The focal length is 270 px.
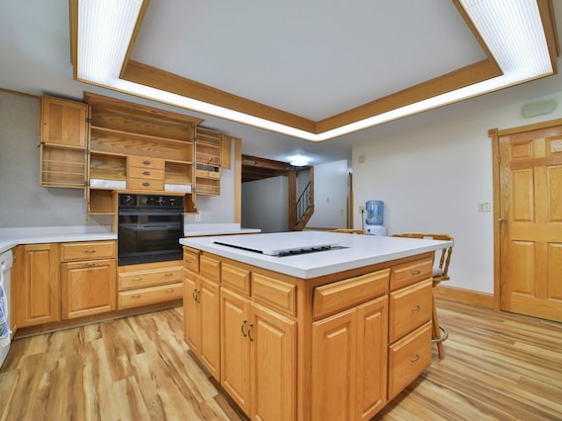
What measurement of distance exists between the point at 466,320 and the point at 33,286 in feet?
14.1

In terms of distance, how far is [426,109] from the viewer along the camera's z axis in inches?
109

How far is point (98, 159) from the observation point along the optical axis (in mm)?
3323

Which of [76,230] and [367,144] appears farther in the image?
[367,144]

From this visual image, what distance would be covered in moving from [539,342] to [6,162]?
5.44m

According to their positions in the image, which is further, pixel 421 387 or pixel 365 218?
pixel 365 218

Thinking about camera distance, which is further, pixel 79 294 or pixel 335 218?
pixel 335 218

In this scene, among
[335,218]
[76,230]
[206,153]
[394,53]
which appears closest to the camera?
[394,53]

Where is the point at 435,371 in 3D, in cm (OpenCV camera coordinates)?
(112, 116, 185)

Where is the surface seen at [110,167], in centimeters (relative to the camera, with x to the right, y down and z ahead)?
(-209, -53, 339)

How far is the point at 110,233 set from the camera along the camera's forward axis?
3.27 m

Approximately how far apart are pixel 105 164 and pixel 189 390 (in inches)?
111

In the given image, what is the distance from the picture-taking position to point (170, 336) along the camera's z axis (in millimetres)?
2534

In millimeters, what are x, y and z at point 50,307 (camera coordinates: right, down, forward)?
(-2187, 932, 2655)

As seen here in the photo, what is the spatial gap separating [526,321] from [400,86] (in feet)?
9.22

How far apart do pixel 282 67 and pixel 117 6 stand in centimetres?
125

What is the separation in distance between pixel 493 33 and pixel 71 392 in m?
3.61

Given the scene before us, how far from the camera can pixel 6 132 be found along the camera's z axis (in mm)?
2908

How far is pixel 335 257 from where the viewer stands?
122 centimetres

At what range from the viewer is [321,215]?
24.8 ft

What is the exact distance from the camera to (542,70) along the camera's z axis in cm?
208

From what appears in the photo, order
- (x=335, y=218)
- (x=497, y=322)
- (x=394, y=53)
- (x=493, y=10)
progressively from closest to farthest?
(x=493, y=10)
(x=394, y=53)
(x=497, y=322)
(x=335, y=218)

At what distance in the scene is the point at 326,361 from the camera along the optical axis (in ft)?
3.61
